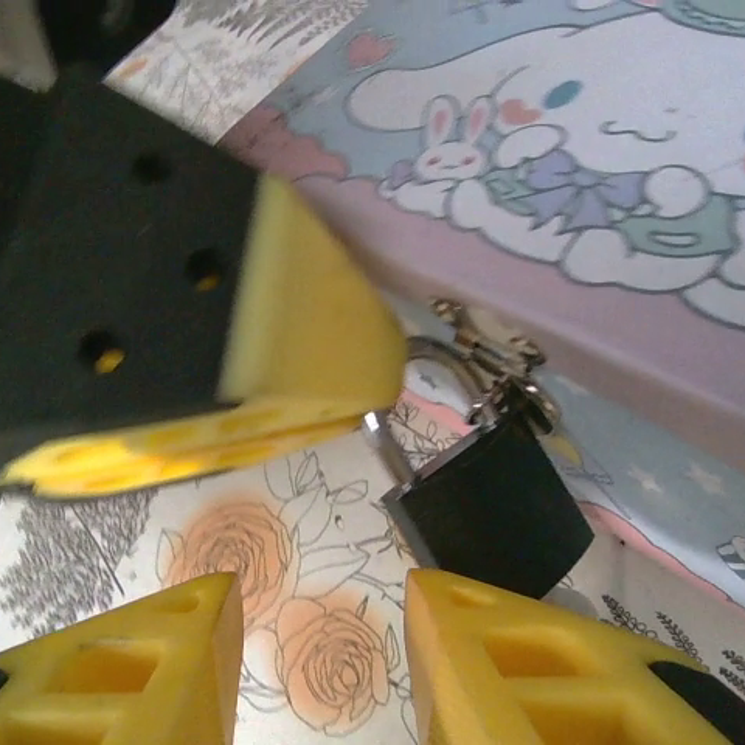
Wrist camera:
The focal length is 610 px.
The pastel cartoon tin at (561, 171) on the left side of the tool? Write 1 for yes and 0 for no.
0
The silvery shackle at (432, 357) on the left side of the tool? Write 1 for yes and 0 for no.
0
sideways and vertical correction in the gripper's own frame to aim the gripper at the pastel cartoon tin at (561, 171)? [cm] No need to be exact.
right: 4, then up: 6
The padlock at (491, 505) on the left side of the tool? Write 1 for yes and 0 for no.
0
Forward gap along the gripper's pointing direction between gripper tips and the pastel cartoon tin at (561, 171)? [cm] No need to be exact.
3
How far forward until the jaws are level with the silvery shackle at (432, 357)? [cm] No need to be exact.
4
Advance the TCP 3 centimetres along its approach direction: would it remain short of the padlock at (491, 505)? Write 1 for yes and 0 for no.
0
